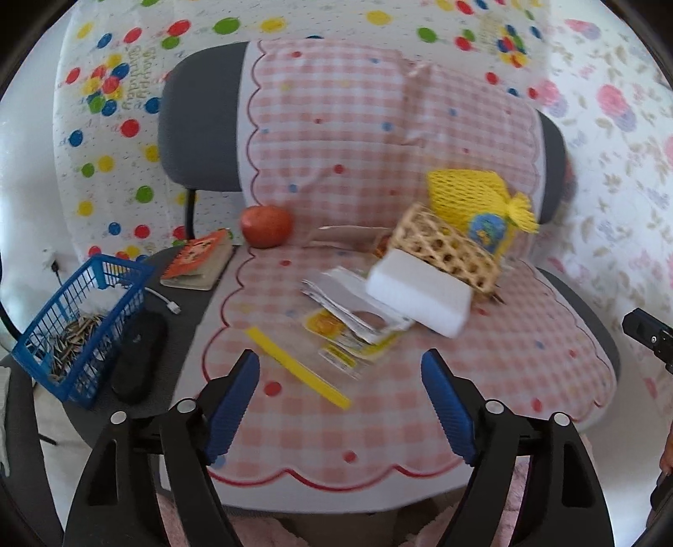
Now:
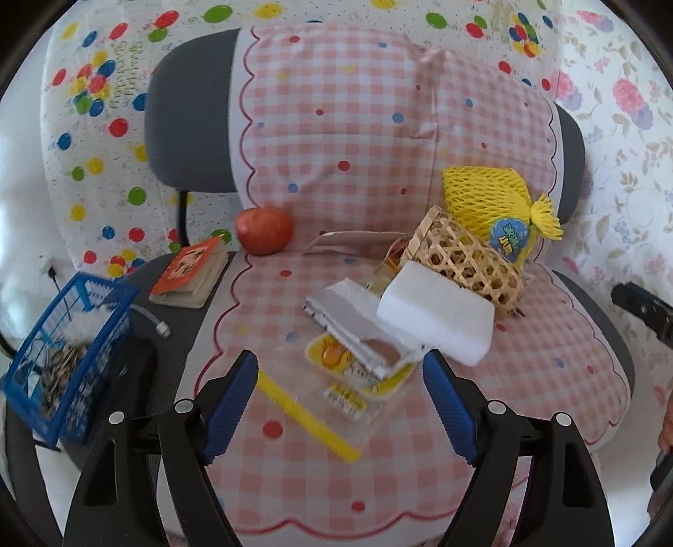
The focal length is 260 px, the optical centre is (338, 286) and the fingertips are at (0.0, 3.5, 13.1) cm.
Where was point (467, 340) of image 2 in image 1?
[445, 314]
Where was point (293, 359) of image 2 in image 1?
[292, 330]
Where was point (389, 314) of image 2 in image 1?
[376, 292]
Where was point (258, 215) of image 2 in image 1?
[261, 212]
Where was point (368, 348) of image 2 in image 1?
[358, 318]
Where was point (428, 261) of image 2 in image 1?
[411, 249]
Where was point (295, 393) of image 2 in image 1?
[293, 355]
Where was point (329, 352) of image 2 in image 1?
[324, 323]
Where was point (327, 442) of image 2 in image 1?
[321, 392]
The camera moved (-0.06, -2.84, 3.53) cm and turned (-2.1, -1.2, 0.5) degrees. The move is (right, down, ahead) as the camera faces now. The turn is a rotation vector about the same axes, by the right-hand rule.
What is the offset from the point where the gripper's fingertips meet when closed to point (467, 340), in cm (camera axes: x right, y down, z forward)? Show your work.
Match in image 1: (445, 314)
Lens distortion: too large to triangulate
Depth ≈ 18.8 cm
Right of the camera ≈ 10.4 cm
Down from the camera ≈ 4.3 cm
Offset = (right, down, depth) - fingertips = (10.4, 4.3, 18.8) - (0.0, 3.5, 13.1) = (10.4, 0.8, 5.7) cm
Between the fingers? no
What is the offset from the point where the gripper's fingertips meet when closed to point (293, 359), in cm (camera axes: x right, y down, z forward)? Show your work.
Match in image 1: (292, 330)
Lens distortion: small
Corrected for the turn = (292, 330) rotated by (2.1, 1.2, -0.5) degrees = (298, 320)
Disparity in y = 320 - 359 = -39 px
Pixels from centre = 320 - 286 = 34 px
Depth = (focal length · move down - pixels from centre · move ahead) / disparity = (260 · (-2.84) - 34 · 3.53) / (-39) = (-738.4 - 120.02) / (-39) = -858.42 / (-39) = 22.0 cm
Right of the camera ≈ -4.0 cm
Down from the camera ≈ 6.5 cm
Offset = (right, down, depth) - fingertips = (-4.0, 6.5, 22.0) - (0.0, 3.5, 13.1) = (-4.0, 3.0, 8.9) cm
Between the fingers? no
